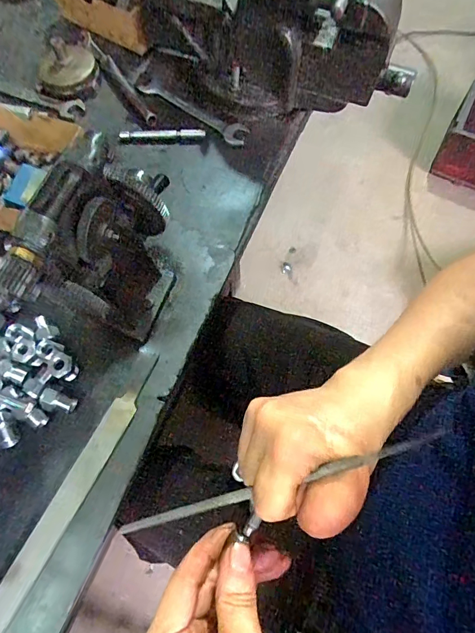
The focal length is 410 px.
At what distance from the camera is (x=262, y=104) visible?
0.53 meters

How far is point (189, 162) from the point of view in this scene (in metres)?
0.51

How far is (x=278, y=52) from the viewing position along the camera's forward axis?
1.564 ft

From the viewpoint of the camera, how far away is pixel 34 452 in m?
0.38

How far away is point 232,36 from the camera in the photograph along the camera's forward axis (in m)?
0.47

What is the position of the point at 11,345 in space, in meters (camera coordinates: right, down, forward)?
(-0.219, 0.028, 0.395)

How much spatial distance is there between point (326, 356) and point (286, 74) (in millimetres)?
367

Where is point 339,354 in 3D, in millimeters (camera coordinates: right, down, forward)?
(144, 53, 577)

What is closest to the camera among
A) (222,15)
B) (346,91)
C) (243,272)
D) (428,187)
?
(222,15)

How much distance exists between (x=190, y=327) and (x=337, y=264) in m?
0.80

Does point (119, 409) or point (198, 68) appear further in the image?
point (198, 68)

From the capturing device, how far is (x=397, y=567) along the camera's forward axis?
1.171 ft

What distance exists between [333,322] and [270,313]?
0.57m

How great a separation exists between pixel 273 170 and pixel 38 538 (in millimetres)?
462

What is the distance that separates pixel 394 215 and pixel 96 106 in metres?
0.92

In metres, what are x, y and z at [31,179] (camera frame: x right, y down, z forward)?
(-0.227, -0.151, 0.452)

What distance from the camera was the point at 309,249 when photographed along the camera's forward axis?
1149 mm

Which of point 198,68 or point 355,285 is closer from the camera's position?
point 198,68

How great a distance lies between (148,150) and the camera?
0.51m

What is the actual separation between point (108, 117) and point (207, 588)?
54.5 centimetres

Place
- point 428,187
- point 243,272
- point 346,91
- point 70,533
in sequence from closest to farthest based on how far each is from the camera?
point 70,533
point 346,91
point 243,272
point 428,187

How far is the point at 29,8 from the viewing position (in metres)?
0.62

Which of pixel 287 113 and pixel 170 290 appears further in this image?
pixel 287 113
